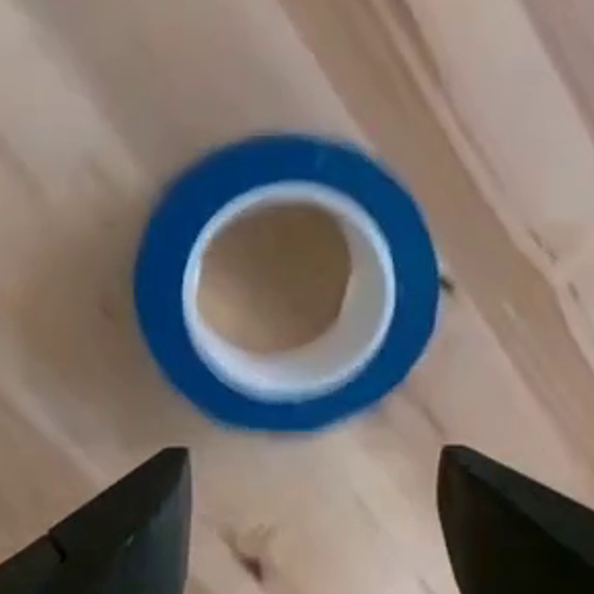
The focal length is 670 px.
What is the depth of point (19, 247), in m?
0.147
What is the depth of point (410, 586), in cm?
19.3
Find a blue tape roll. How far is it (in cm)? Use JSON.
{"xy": [286, 163], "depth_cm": 12.3}
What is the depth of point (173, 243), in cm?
12.6
